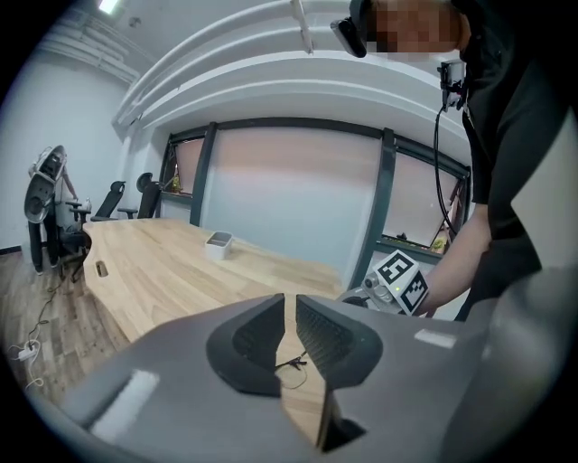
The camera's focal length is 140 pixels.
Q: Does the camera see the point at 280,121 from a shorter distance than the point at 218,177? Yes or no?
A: Yes
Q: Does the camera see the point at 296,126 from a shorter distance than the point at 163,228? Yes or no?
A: No
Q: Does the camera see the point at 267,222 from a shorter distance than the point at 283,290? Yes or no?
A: No
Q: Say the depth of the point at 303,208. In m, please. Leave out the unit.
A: 1.129
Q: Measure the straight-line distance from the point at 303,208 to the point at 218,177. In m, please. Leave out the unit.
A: 0.991
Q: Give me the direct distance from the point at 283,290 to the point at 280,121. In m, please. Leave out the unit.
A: 1.344
